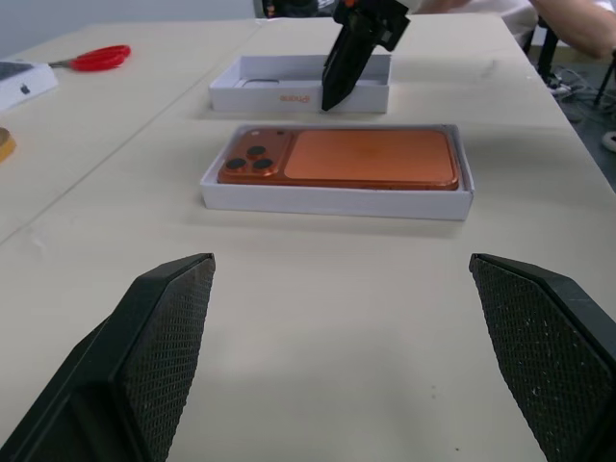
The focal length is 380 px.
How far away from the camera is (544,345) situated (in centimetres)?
7.2

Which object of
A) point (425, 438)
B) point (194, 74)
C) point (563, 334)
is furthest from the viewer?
point (194, 74)

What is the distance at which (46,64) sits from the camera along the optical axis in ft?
1.623

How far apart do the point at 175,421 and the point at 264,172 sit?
0.194m

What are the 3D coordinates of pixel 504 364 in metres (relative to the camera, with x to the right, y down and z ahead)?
(0.045, 0.030, 0.086)

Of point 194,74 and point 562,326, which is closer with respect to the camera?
point 562,326

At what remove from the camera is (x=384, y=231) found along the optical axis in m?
0.234

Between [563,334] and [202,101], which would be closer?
[563,334]

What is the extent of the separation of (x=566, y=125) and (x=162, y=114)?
0.385 m

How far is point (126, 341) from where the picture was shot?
0.061 m

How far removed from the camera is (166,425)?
0.228 feet

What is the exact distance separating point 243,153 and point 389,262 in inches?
5.27

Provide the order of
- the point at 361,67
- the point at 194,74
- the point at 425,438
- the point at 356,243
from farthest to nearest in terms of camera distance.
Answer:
the point at 194,74, the point at 361,67, the point at 356,243, the point at 425,438

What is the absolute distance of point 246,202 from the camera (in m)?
0.255

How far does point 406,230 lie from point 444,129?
10.1cm

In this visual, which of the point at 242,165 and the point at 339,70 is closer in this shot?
the point at 242,165

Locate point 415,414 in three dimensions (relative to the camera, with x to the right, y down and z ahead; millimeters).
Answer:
(40, 70, 144)

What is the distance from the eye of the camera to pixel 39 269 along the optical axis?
9.16 inches

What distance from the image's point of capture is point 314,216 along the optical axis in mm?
251

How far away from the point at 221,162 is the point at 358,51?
0.494 feet

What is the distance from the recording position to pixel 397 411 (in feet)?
0.481

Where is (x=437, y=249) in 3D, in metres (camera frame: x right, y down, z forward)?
(0.073, 0.010, 0.217)

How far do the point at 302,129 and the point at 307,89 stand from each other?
88mm
